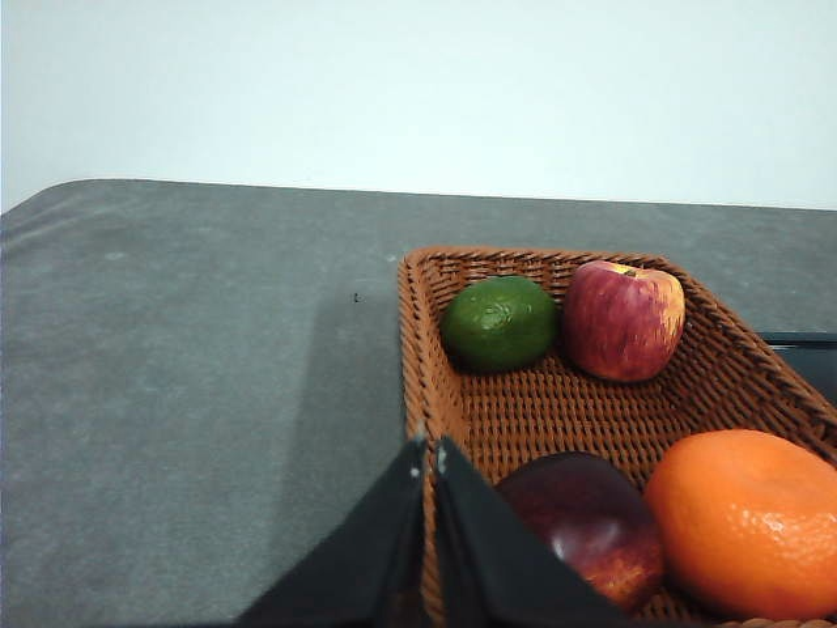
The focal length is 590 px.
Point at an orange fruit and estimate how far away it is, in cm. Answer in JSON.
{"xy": [742, 500], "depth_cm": 21.2}
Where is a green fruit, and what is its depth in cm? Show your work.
Pixel: (501, 321)
Endpoints: (440, 328), (556, 319)
Size in pixels = √((556 - 440)² + (328 - 319)²) = 116 px
Real size ≈ 7.2 cm
Depth = focal length · real size / size in pixels = 590 · 7.2 / 116 = 36.6 cm
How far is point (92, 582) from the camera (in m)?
0.241
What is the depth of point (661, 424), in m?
0.340
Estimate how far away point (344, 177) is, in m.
0.724
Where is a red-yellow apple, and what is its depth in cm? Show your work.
Pixel: (623, 310)
Endpoints: (564, 312), (680, 333)
Size in pixels = √((680 - 564)² + (333 - 312)²) = 118 px
Real size ≈ 6.6 cm
Depth = focal length · real size / size in pixels = 590 · 6.6 / 118 = 33.0 cm
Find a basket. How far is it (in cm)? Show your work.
Pixel: (725, 380)
Endpoints: (403, 362), (798, 376)
Size in pixels = √((798 - 403)² + (376 - 362)²) = 395 px
Real size ≈ 19.9 cm
Depth = focal length · real size / size in pixels = 590 · 19.9 / 395 = 29.7 cm
